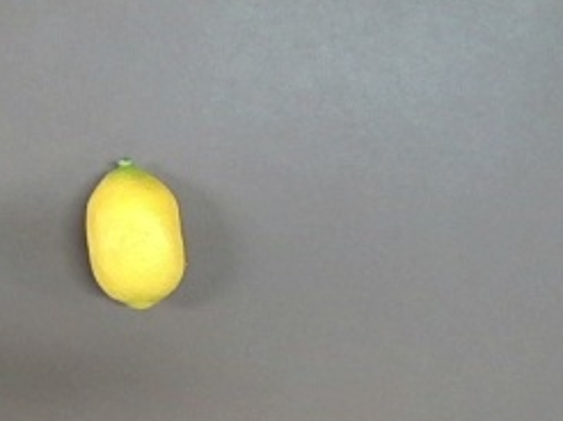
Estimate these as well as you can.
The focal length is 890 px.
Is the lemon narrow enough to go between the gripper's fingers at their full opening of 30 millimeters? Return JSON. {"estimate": false}
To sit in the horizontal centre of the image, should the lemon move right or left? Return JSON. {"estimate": "right"}
